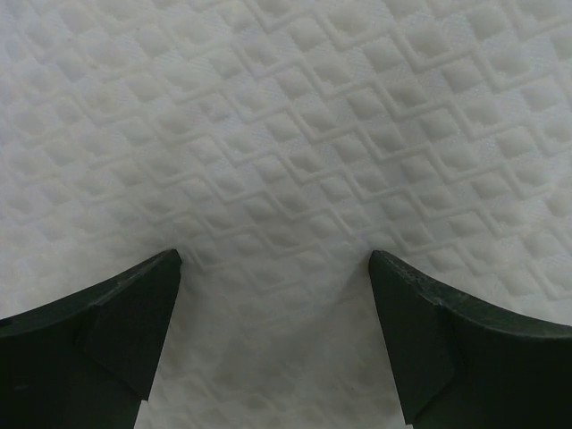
[request] Quick sanity check: is the pillow located at (x=286, y=134) closer than 3.7 cm to the end effector tips?
[A] Yes
[B] No
[reply] B
